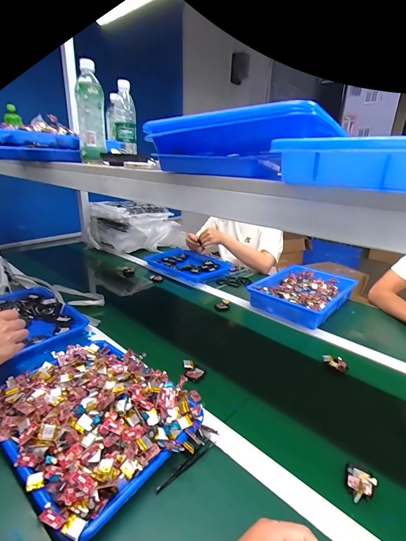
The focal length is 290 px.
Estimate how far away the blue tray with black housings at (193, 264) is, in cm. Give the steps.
Edges: (146, 256), (221, 278)
True size across the view ≈ 33.7 cm
Size in the image = √((221 − 146)² + (278 − 256)²) = 78 px
Distance from the camera = focal length × true size ÷ size in the image = 290 × 33.7 ÷ 78 = 125.3 cm
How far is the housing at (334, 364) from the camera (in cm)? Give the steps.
Edges: (322, 356), (348, 368)
True size across the view ≈ 6.7 cm
Size in the image = √((348 − 322)² + (368 − 356)²) = 29 px
Distance from the camera = focal length × true size ÷ size in the image = 290 × 6.7 ÷ 29 = 67.0 cm
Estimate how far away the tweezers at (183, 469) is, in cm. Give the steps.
Edges: (155, 493), (211, 441)
True size across the view ≈ 11.8 cm
Size in the image = √((211 − 155)² + (493 − 441)²) = 76 px
Distance from the camera = focal length × true size ÷ size in the image = 290 × 11.8 ÷ 76 = 45.0 cm
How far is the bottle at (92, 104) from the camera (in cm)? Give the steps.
Edges: (88, 58), (92, 162)
True size across the view ≈ 24.8 cm
Size in the image = √((92 − 88)² + (162 − 58)²) = 104 px
Distance from the camera = focal length × true size ÷ size in the image = 290 × 24.8 ÷ 104 = 69.2 cm
